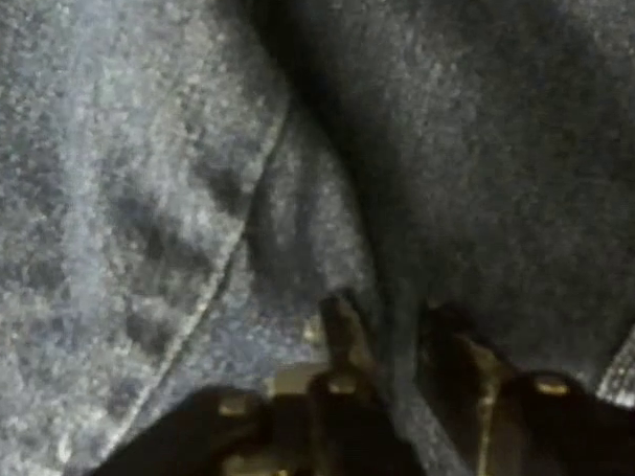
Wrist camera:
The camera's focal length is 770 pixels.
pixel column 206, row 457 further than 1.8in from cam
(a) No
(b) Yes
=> (b)
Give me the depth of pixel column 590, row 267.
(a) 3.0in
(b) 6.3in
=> (b)
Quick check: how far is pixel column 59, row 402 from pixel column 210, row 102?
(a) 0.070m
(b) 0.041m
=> (a)
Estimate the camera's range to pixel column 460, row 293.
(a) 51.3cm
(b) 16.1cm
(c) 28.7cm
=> (b)
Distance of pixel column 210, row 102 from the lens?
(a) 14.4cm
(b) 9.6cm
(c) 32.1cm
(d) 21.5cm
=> (a)
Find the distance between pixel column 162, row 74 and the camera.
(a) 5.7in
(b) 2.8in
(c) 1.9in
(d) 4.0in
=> (a)
